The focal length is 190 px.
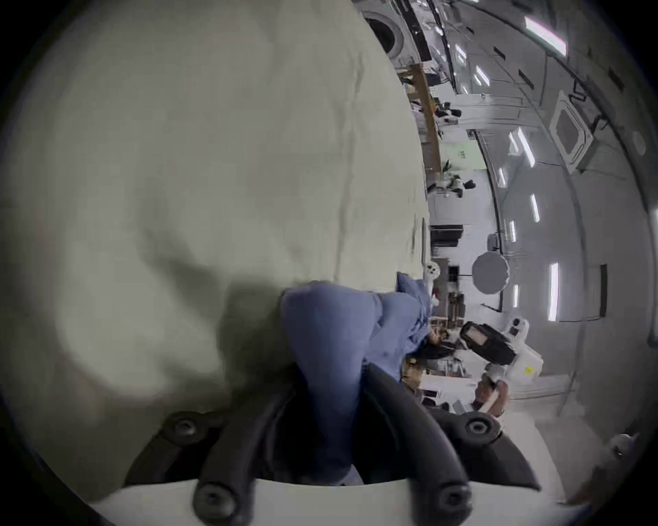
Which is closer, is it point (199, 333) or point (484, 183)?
point (199, 333)

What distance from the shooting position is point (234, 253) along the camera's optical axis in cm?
6.9

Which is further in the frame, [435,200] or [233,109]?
[435,200]

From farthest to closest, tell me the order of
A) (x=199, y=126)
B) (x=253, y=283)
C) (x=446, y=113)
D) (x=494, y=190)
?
(x=494, y=190) > (x=446, y=113) > (x=253, y=283) > (x=199, y=126)

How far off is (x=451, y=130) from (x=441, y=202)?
122.91 inches

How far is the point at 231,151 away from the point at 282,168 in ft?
0.097

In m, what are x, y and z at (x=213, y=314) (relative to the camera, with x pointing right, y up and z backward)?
(-0.042, -0.019, -0.062)

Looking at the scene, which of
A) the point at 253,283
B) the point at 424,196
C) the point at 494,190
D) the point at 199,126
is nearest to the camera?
the point at 199,126

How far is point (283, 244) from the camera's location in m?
0.092

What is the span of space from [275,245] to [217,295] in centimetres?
3.5

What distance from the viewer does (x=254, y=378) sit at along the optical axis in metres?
0.074

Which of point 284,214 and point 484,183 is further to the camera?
point 484,183

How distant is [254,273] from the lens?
7.8 centimetres

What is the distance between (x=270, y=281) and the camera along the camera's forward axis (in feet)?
0.283

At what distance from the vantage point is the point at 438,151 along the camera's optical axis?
1.689 meters

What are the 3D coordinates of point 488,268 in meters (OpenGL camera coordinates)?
(3.137, -0.100, -3.028)

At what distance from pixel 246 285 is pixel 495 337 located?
37.9cm

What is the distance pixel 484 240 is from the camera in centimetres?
441.5

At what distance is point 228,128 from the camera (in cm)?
5.8

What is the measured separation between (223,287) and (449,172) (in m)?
4.964

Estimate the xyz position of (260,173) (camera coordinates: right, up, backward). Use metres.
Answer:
(-0.030, 0.039, -0.076)

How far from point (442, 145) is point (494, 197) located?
204.0 centimetres

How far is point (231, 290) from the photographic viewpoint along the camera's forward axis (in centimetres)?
6.9
